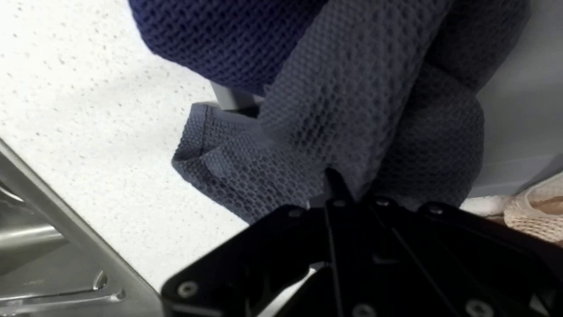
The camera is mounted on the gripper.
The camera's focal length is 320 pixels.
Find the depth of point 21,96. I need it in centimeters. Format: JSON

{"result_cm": 25.2}

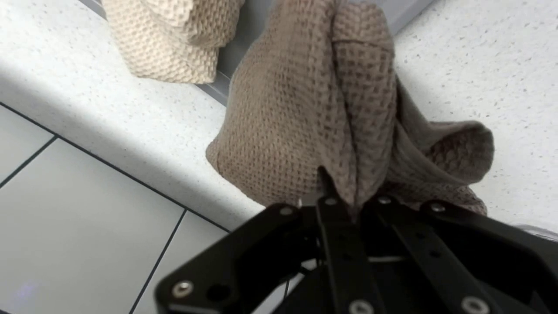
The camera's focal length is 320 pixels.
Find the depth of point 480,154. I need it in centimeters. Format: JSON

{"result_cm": 13.8}

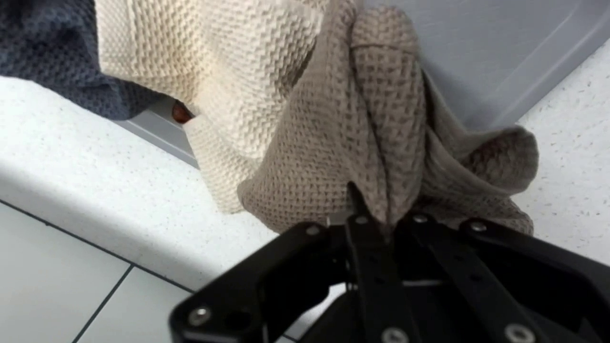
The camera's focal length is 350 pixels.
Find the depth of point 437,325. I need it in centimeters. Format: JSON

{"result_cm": 8.1}

